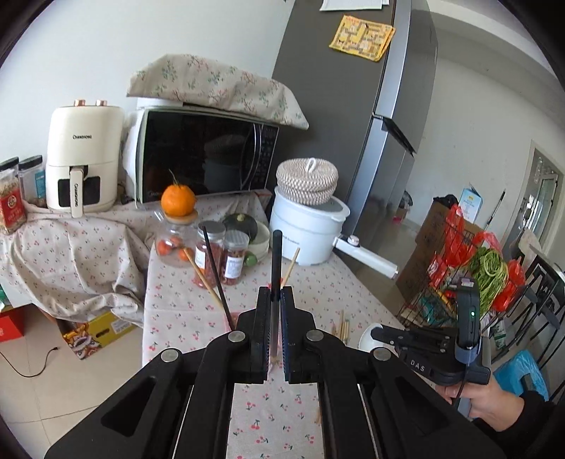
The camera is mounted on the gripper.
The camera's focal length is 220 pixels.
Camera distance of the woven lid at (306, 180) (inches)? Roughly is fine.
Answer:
About 20 in.
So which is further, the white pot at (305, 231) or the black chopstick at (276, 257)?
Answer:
The white pot is the more distant one.
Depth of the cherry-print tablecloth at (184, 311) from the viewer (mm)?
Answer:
398 mm.
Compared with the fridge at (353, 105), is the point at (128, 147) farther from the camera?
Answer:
Nope
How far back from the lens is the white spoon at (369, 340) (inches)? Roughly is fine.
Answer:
I'd estimate 10 in.
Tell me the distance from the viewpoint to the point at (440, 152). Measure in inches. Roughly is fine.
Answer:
Roughly 84 in from the viewpoint.
